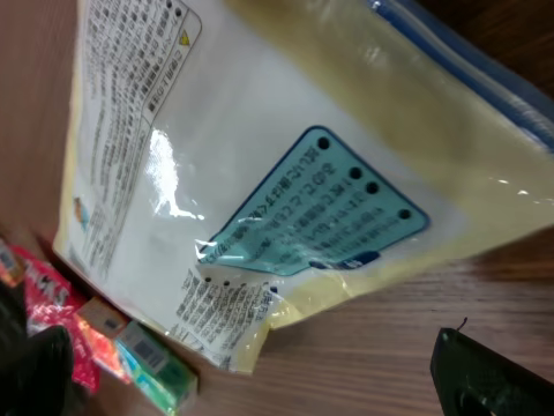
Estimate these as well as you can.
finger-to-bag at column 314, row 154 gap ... 5.1 cm
